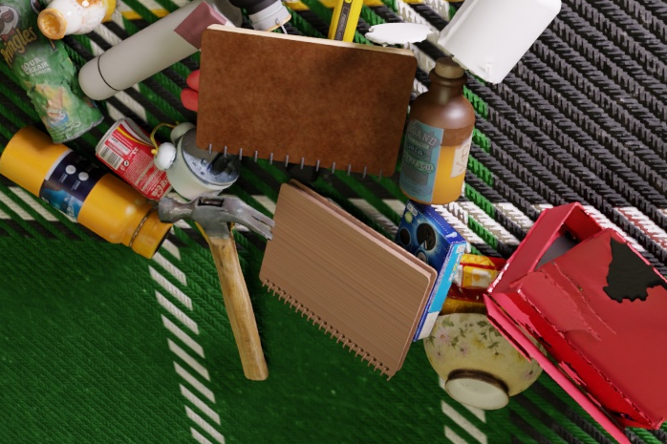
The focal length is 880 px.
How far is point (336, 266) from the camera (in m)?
1.03
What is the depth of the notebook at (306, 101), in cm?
95.8
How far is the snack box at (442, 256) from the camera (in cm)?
100.7
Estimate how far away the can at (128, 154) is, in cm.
109.4
